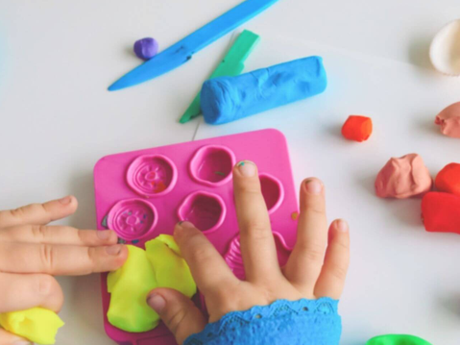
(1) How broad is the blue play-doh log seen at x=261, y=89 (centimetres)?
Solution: The real-world width of the blue play-doh log seen at x=261, y=89 is close to 1.9 centimetres.
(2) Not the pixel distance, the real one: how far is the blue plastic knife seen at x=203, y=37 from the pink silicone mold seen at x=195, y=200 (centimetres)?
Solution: The straight-line distance between the blue plastic knife seen at x=203, y=37 and the pink silicone mold seen at x=195, y=200 is 8.9 centimetres.
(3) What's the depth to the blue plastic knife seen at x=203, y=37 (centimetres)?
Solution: The distance between the lens and the blue plastic knife seen at x=203, y=37 is 37.3 centimetres.
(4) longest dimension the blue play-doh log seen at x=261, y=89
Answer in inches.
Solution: The true length of the blue play-doh log seen at x=261, y=89, not its pixel size, is 2.4 inches.
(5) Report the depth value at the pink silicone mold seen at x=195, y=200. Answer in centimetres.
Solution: The pink silicone mold seen at x=195, y=200 appears at a camera distance of 34.0 centimetres.
